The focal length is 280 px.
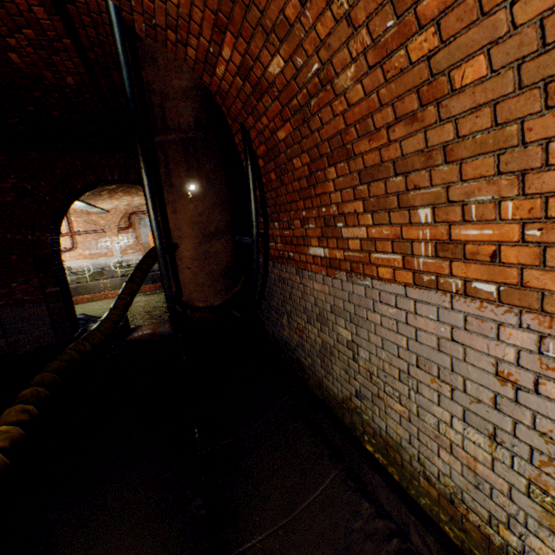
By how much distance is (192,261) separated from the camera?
10.7 feet

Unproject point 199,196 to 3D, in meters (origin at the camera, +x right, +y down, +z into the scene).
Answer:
(-0.83, -0.87, 2.97)

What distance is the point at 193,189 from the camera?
295 centimetres

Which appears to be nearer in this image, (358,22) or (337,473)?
(358,22)

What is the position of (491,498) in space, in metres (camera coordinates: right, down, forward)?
(1.15, 1.18, 1.49)

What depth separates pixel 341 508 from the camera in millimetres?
2389

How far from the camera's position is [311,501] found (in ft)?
8.39

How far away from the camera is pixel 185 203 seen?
117 inches

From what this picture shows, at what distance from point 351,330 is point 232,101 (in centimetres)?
249

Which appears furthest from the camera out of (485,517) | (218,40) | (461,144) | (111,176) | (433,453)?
(111,176)

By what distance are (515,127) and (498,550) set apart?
211 cm

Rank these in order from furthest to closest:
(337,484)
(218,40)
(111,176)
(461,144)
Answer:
1. (111,176)
2. (337,484)
3. (218,40)
4. (461,144)

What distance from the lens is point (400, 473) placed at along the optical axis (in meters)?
2.17

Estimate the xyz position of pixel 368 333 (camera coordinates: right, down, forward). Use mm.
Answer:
(729, 446, 2211)

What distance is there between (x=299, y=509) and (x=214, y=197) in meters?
3.18

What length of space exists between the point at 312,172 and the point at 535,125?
155 cm

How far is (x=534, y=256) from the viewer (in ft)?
3.59

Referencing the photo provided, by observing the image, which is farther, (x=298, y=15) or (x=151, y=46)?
(x=151, y=46)

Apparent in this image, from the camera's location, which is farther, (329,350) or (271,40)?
(329,350)

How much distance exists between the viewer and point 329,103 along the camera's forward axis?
181 cm

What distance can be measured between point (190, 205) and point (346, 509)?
3.21 metres

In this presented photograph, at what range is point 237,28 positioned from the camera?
195cm

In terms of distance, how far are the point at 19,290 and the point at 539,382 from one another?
8.55 m
